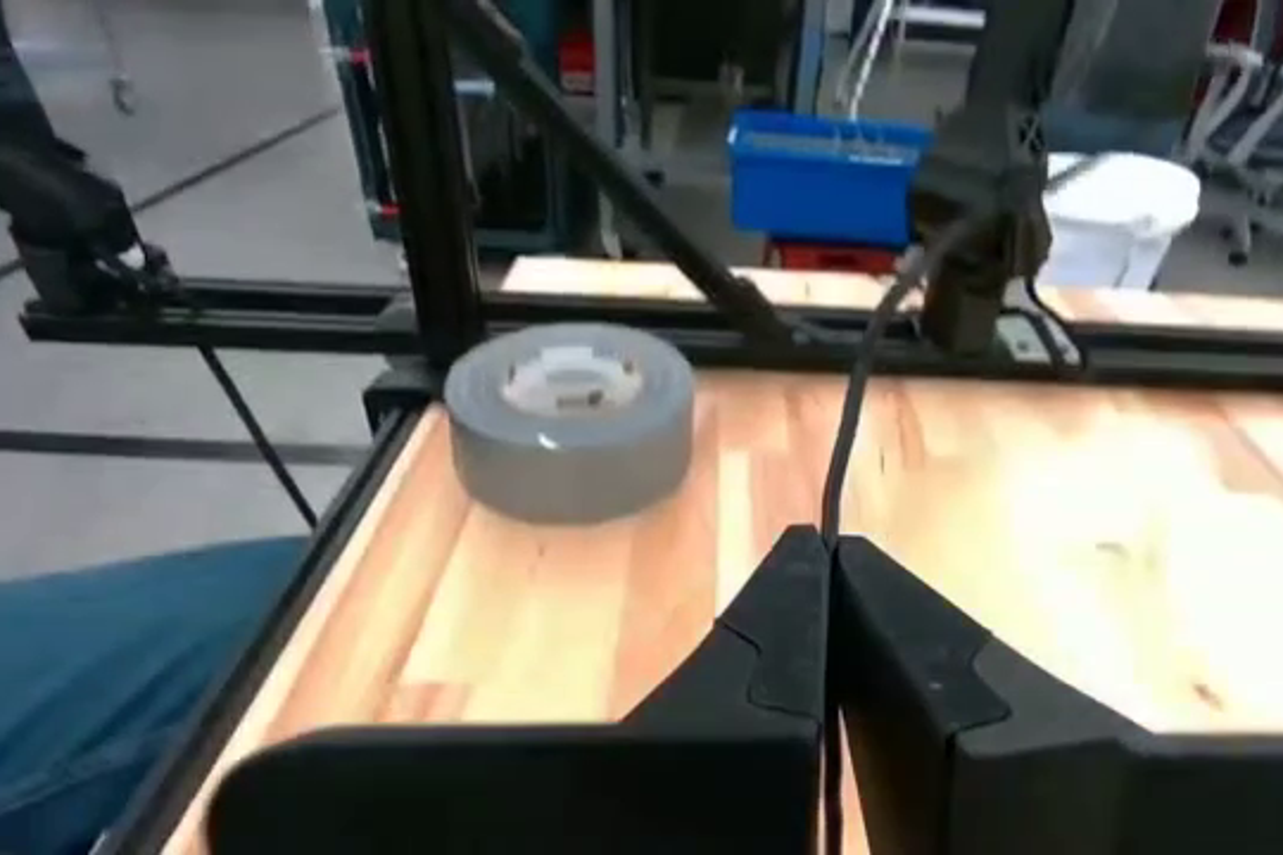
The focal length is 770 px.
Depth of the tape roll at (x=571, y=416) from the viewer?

Somewhere near 39.3 centimetres.

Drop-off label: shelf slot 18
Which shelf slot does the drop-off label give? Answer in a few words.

Shelf slot 18

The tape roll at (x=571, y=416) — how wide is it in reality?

Somewhere near 12.2 centimetres.

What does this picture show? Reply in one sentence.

A roll of grey tape sits on a wooden tabletop in front of a closed black gripper, with a black metal frame and a cluttered workspace behind it.

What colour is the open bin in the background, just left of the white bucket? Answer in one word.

Blue

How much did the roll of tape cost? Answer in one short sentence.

I can't tell its price from the photo.

